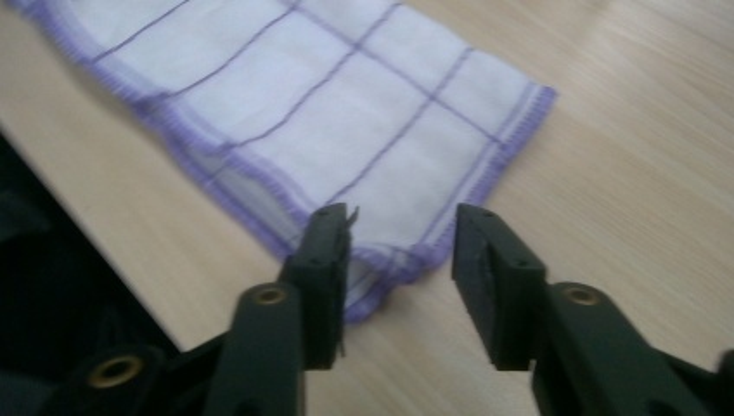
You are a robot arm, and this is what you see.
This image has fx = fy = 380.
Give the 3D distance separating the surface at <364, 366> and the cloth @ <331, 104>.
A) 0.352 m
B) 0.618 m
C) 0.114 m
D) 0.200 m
C) 0.114 m
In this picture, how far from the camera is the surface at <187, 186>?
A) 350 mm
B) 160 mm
B) 160 mm
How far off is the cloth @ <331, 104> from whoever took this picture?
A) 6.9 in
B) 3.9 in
A) 6.9 in
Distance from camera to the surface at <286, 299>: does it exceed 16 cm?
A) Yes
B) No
B) No
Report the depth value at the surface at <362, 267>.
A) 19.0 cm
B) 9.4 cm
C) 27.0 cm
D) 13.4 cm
D) 13.4 cm
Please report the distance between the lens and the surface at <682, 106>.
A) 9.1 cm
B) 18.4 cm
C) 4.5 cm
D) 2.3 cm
B) 18.4 cm
